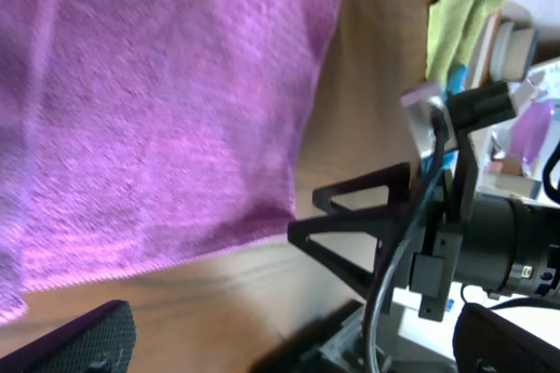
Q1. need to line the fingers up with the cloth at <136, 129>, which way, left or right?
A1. The lateral correction needed for the cloth at <136, 129> is to the left.

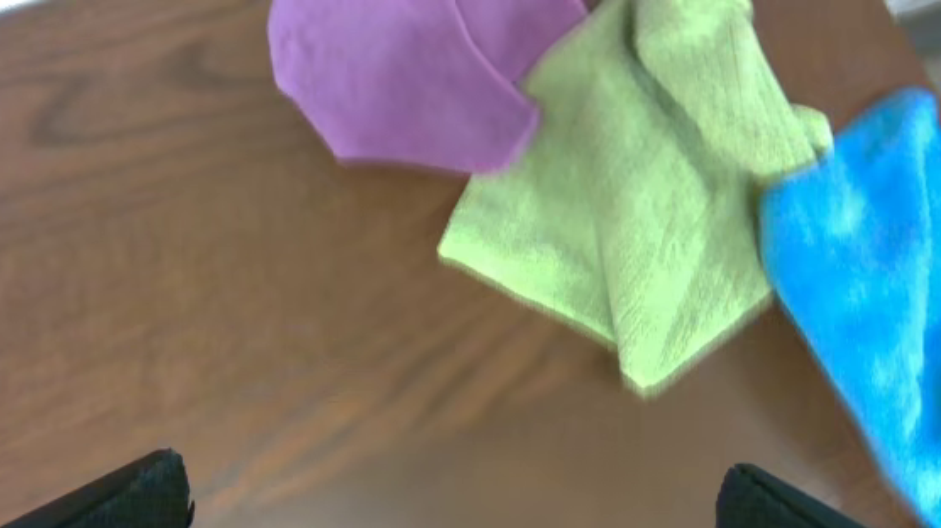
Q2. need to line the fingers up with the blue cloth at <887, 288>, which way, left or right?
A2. The lateral correction needed for the blue cloth at <887, 288> is to the right.

